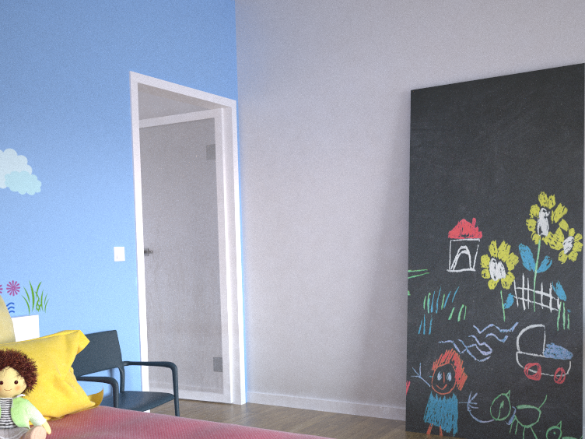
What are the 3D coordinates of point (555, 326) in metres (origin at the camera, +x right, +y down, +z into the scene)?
(1.38, 0.56, 3.62)

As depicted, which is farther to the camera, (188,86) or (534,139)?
(188,86)

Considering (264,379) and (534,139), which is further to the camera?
(264,379)

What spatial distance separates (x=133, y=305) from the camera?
3.91 meters

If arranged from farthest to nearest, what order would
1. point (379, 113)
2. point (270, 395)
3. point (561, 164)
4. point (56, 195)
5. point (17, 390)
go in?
point (270, 395) → point (379, 113) → point (561, 164) → point (56, 195) → point (17, 390)

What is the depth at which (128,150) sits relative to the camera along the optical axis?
396 cm

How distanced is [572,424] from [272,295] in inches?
81.4

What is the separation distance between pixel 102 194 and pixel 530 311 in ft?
7.87

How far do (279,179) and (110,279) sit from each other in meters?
1.45

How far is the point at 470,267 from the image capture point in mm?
3896

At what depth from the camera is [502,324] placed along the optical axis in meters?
3.76

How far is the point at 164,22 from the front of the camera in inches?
169

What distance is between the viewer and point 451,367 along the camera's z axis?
3.87 m

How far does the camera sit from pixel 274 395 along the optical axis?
470cm

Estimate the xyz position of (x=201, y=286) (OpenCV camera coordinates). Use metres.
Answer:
(-0.66, 0.48, 4.90)

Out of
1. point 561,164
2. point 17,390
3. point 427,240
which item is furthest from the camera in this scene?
point 427,240

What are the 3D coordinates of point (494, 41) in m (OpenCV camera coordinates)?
(1.13, -0.99, 4.00)

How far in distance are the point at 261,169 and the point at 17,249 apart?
195 centimetres

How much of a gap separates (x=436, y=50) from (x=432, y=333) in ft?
5.44

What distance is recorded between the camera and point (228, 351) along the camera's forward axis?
4.77 m

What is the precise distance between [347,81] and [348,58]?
0.14m

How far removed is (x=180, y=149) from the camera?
5005 millimetres

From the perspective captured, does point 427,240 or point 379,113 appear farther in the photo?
point 379,113
